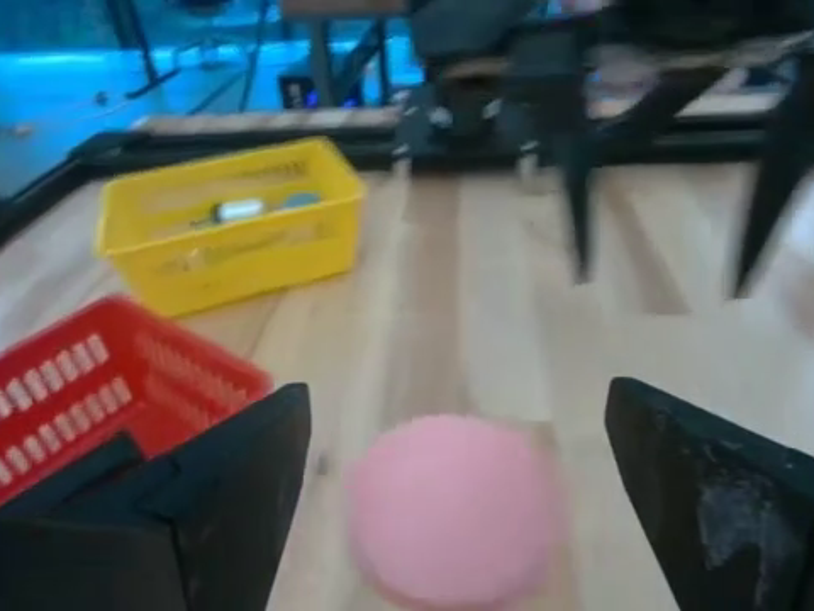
If the robot picked up the red basket at <112, 374> and carried it over to the yellow basket at <192, 269>, would it move up or down in the image? Return JSON. -> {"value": "up"}
With the gripper not moving, is it right or left that the red basket at <112, 374> must go in the image to align with it? Return JSON. -> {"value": "right"}
what side of the yellow basket at <192, 269> is the gripper on, horizontally speaking, in this image? Return JSON. -> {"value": "right"}
